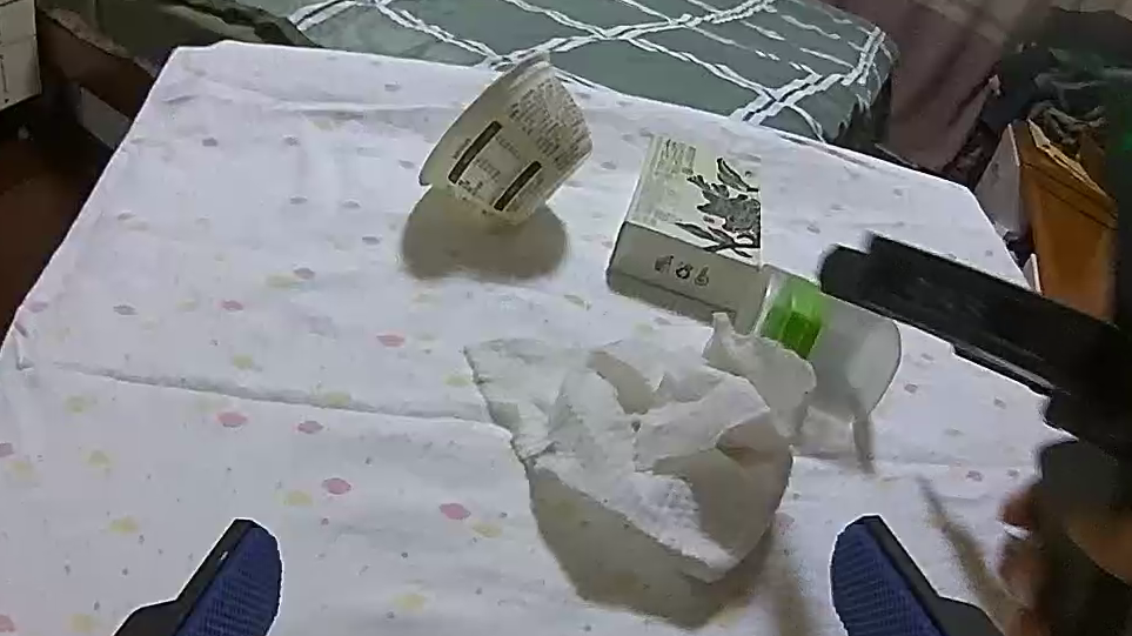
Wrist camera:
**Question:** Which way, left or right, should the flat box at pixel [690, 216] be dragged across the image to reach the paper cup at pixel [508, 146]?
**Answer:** Left

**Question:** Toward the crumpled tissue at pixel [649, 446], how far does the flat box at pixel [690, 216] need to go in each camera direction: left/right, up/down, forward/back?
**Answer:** Left 3.9 cm; down 10.0 cm; back 11.6 cm

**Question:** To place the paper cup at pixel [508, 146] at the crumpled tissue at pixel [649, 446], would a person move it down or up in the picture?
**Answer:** Down

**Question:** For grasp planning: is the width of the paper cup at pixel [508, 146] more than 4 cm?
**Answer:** Yep

